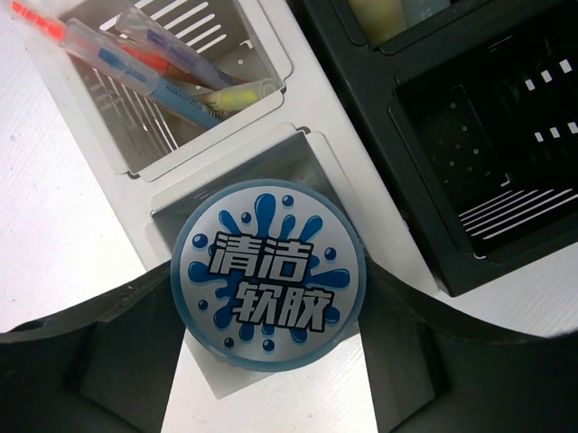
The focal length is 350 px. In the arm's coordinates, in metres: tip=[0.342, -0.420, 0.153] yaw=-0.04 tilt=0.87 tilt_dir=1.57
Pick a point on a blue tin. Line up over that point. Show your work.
Blue tin: pixel (269, 273)
Where the gripper would land: (272, 262)
Error right in the picture ≈ 0.003 m
Error up in the picture ≈ 0.001 m
Picture right, in the arm's axes = (cos(yaw), sin(yaw)) = (cos(-0.04), sin(-0.04)) = (0.999, -0.040)
Picture up, in the arm's axes = (-sin(yaw), cos(yaw)) = (0.040, 0.999)
Move = error right × picture right + error up × picture up = 0.003 × (0.999, -0.040) + 0.001 × (0.040, 0.999) = (0.003, 0.001) m
Target = tip + move = (0.342, -0.420) + (0.003, 0.001) = (0.345, -0.419) m
Length of the move = √(0.003² + 0.001²) = 0.003 m
Lined up to begin with (within 0.02 m)? 0.003 < 0.02, so yes
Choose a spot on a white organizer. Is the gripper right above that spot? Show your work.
White organizer: pixel (298, 99)
Where the gripper would land: (272, 262)
Error right in the picture ≈ 0.011 m
Error up in the picture ≈ 0.065 m
Picture right, in the arm's axes = (cos(yaw), sin(yaw)) = (cos(-0.04), sin(-0.04)) = (0.999, -0.040)
Picture up, in the arm's axes = (-sin(yaw), cos(yaw)) = (0.040, 0.999)
Move = error right × picture right + error up × picture up = 0.011 × (0.999, -0.040) + 0.065 × (0.040, 0.999) = (0.014, 0.064) m
Target = tip + move = (0.342, -0.420) + (0.014, 0.064) = (0.356, -0.356) m
Length of the move = √(0.014² + 0.064²) = 0.066 m
Lined up (within 0.02 m)? 0.066 ≥ 0.02, so no
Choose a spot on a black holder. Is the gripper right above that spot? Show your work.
Black holder: pixel (379, 117)
Where the gripper would land: (272, 262)
Error right in the picture ≈ 0.043 m
Error up in the picture ≈ 0.057 m
Picture right, in the arm's axes = (cos(yaw), sin(yaw)) = (cos(-0.04), sin(-0.04)) = (0.999, -0.040)
Picture up, in the arm's axes = (-sin(yaw), cos(yaw)) = (0.040, 0.999)
Move = error right × picture right + error up × picture up = 0.043 × (0.999, -0.040) + 0.057 × (0.040, 0.999) = (0.045, 0.055) m
Target = tip + move = (0.342, -0.420) + (0.045, 0.055) = (0.387, -0.365) m
Length of the move = √(0.045² + 0.055²) = 0.071 m
Lined up (within 0.02 m)? 0.071 ≥ 0.02, so no
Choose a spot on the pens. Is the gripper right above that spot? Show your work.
Pens: pixel (172, 77)
Where the gripper would land: (272, 262)
Error right in the picture ≈ -0.056 m
Error up in the picture ≈ 0.092 m
Picture right, in the arm's axes = (cos(yaw), sin(yaw)) = (cos(-0.04), sin(-0.04)) = (0.999, -0.040)
Picture up, in the arm's axes = (-sin(yaw), cos(yaw)) = (0.040, 0.999)
Move = error right × picture right + error up × picture up = -0.056 × (0.999, -0.040) + 0.092 × (0.040, 0.999) = (-0.052, 0.094) m
Target = tip + move = (0.342, -0.420) + (-0.052, 0.094) = (0.290, -0.326) m
Length of the move = √((-0.052)² + 0.094²) = 0.107 m
Lined up (within 0.02 m)? 0.107 ≥ 0.02, so no
